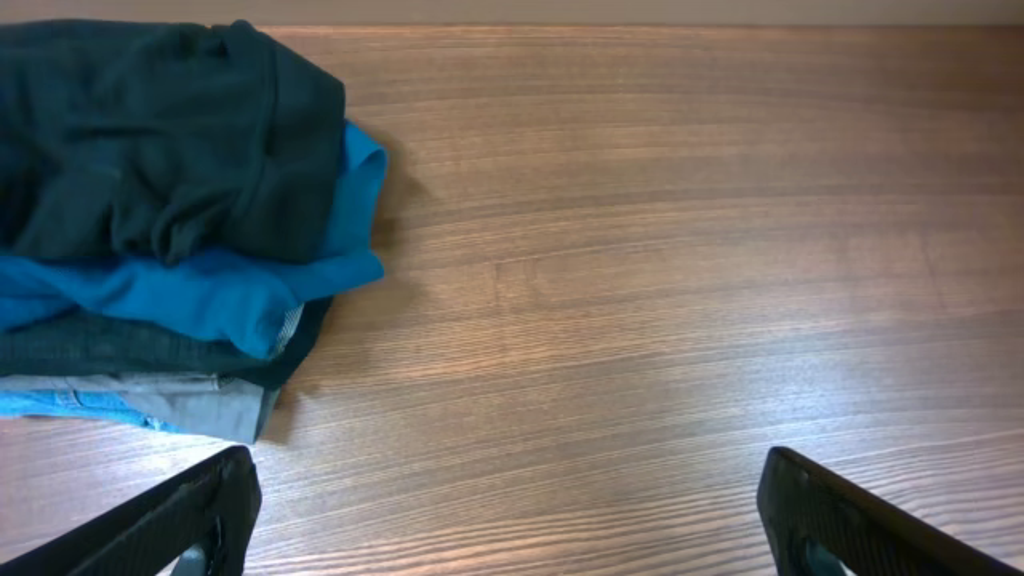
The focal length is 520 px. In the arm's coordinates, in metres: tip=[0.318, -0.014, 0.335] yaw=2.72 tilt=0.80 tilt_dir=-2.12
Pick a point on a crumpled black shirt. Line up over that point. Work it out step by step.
Crumpled black shirt: pixel (162, 135)
Spot straight below the gripper: (453, 469)
Offset right in the image: about -0.186 m
Offset up in the image: about 0.185 m
Image right, in the arm's axes = (cos(yaw), sin(yaw)) = (cos(2.72), sin(2.72)) = (-0.912, 0.409)
Image up, in the arm's axes = (-sin(yaw), cos(yaw)) = (-0.409, -0.912)
Move = offset right * image right + offset up * image up = -0.186 * (-0.912, 0.409) + 0.185 * (-0.409, -0.912) = (0.094, -0.245) m
Goal = tip + move = (0.318, -0.014) + (0.094, -0.245) = (0.412, -0.259) m
Length of the move = sqrt(0.094^2 + (-0.245)^2) = 0.262 m
Lined up to begin with (within 0.02 m)? 0.262 >= 0.02, so no
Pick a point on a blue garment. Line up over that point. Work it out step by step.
Blue garment: pixel (210, 296)
Spot straight below the gripper: (453, 469)
Offset right in the image: about -0.153 m
Offset up in the image: about 0.096 m
Image right, in the arm's axes = (cos(yaw), sin(yaw)) = (cos(2.72), sin(2.72)) = (-0.912, 0.409)
Image up, in the arm's axes = (-sin(yaw), cos(yaw)) = (-0.409, -0.912)
Move = offset right * image right + offset up * image up = -0.153 * (-0.912, 0.409) + 0.096 * (-0.409, -0.912) = (0.100, -0.150) m
Goal = tip + move = (0.318, -0.014) + (0.100, -0.150) = (0.418, -0.164) m
Length of the move = sqrt(0.100^2 + (-0.150)^2) = 0.180 m
Lined up to begin with (within 0.02 m)? 0.180 >= 0.02, so no
